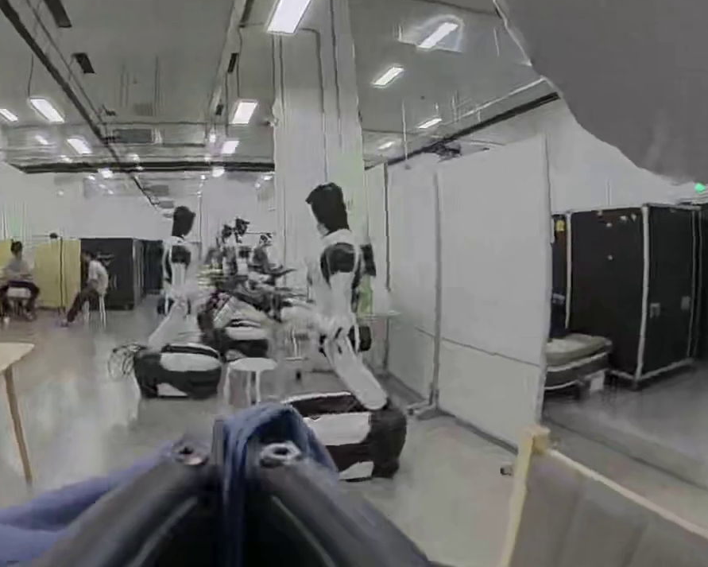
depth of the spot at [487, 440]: 277 centimeters
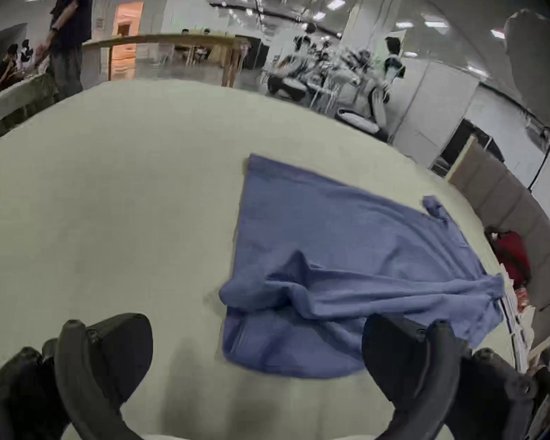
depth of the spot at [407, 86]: 235 centimeters
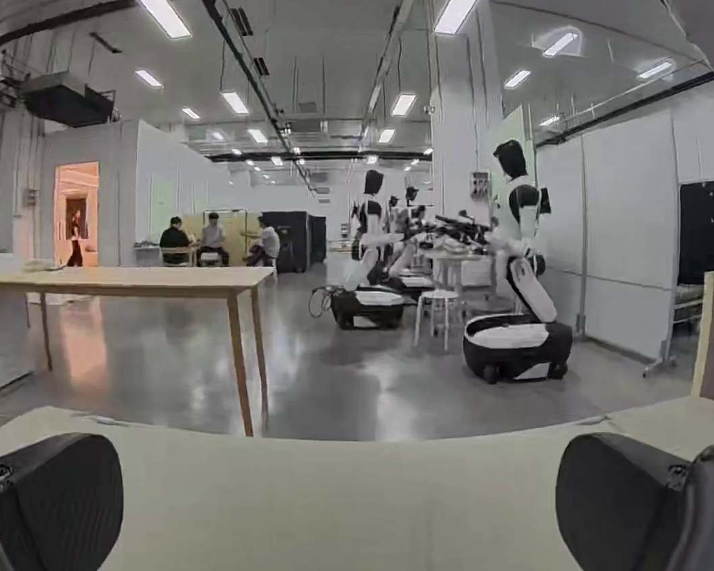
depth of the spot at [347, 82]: 847 centimeters
